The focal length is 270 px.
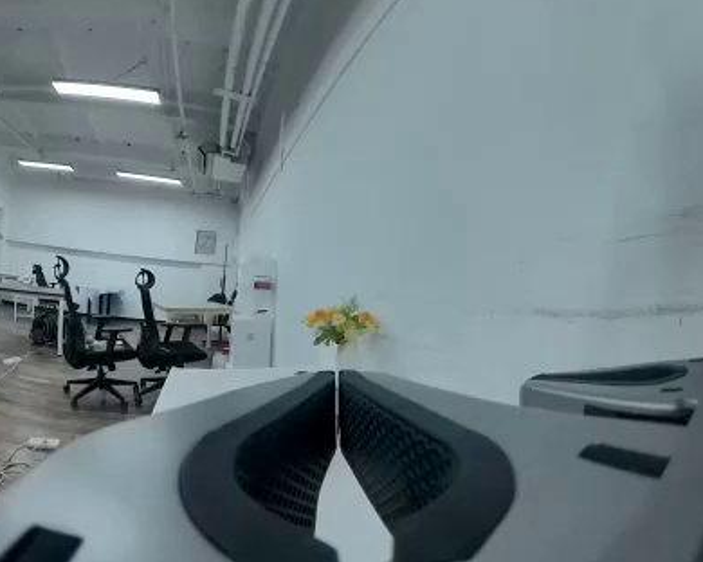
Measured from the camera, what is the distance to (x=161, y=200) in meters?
4.252

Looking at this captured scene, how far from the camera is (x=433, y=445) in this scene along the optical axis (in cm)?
6.8

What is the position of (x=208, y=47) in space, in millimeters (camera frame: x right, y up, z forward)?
(-1393, 2246, 1862)

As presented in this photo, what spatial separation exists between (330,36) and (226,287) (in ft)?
14.550

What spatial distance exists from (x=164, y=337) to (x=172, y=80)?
2.835 metres

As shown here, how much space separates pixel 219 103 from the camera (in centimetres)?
271.9

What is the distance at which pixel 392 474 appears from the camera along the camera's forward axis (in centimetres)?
8.3

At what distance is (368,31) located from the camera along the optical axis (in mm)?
915

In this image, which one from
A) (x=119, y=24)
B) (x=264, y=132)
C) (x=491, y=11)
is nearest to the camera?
(x=491, y=11)

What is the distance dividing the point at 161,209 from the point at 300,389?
559.3 centimetres

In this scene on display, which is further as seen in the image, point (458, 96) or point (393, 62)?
point (393, 62)

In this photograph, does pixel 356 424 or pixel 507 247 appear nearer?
pixel 356 424

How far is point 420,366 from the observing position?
2.094 ft

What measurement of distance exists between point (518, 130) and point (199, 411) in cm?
58.1

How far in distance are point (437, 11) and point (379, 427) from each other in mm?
991

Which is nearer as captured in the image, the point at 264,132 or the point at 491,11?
the point at 491,11

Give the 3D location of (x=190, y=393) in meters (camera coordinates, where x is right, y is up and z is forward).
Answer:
(-0.467, -0.346, 0.714)

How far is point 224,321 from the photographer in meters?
3.841

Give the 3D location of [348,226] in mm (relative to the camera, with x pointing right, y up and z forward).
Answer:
(-9, 208, 1015)

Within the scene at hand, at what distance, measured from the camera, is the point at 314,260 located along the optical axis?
51.78 inches

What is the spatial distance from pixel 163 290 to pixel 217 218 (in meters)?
1.683

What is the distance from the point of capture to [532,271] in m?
0.408

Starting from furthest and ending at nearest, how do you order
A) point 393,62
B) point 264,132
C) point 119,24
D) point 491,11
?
point 264,132 > point 119,24 > point 393,62 > point 491,11
